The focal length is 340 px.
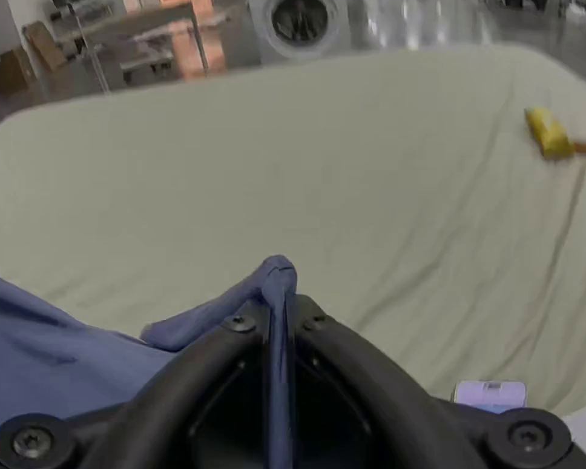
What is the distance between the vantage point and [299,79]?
0.817 m

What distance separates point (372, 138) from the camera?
0.591 metres

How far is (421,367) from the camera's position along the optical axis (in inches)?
12.64

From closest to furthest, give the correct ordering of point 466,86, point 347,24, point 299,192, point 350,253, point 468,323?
point 468,323 < point 350,253 < point 299,192 < point 466,86 < point 347,24

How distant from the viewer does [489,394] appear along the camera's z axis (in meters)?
0.278

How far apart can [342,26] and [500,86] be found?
4.931ft

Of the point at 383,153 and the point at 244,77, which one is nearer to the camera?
the point at 383,153

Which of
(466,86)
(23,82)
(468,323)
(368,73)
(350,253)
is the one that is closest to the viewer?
(468,323)

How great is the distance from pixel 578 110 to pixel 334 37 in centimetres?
168.5

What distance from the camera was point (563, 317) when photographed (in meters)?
0.307

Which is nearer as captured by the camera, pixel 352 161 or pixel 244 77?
pixel 352 161

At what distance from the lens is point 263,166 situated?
58.1cm

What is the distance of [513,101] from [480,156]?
24.1 cm

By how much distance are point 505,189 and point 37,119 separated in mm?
1371

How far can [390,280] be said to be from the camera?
1.300 ft

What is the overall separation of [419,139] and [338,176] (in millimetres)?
171

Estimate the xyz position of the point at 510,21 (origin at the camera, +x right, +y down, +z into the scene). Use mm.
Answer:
(2613, -2298, 2940)

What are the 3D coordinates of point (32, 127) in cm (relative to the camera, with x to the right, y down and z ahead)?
(-89.5, -31.2, 91.4)

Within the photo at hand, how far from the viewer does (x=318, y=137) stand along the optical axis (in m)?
0.618

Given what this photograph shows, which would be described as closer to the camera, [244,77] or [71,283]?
[71,283]

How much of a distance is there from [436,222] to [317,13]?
6.223ft

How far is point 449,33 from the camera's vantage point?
2804mm

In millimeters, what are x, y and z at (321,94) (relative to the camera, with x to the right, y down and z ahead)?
(67, -319, 741)
